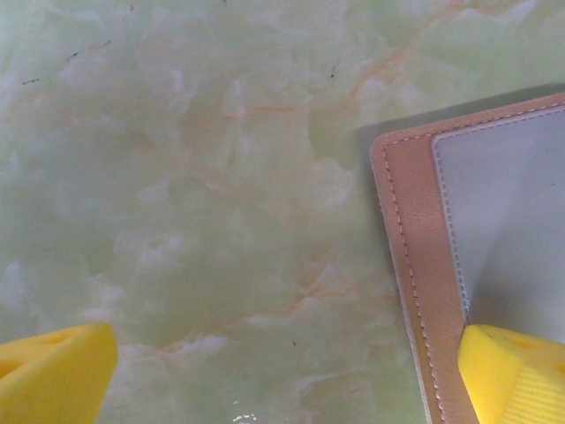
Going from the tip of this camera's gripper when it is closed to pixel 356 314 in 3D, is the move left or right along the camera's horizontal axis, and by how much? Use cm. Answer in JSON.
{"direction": "right", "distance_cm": 2.0}

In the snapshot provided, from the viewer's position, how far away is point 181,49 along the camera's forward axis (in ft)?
0.355

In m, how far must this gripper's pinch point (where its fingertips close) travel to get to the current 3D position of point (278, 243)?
0.022

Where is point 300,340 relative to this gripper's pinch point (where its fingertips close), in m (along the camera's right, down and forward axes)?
(0.004, 0.008, 0.007)

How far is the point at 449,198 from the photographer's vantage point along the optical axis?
3.91 inches

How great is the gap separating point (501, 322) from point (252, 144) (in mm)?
88

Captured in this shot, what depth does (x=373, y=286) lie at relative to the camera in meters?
0.101

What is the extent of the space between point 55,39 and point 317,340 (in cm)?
12.7

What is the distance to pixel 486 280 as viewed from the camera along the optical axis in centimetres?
9.8

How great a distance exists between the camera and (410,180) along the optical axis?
0.101 m

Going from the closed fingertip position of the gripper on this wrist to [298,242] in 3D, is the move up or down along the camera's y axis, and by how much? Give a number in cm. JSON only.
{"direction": "up", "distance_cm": 2.1}

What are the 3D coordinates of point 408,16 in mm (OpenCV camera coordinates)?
(38, -58, 103)

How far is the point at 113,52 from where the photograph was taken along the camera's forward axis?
110mm

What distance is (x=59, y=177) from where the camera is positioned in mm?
110

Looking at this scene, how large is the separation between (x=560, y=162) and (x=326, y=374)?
9.0 centimetres

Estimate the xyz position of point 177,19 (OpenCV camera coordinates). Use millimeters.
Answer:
(-33, -61, 109)

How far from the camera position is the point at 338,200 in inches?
4.03

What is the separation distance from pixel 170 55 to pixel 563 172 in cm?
12.1

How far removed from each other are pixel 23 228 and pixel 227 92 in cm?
7.9

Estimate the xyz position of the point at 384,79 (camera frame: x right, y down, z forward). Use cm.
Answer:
(3.0, -3.9, 10.2)

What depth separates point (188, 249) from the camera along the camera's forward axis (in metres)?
0.106

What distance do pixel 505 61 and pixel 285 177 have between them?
72mm
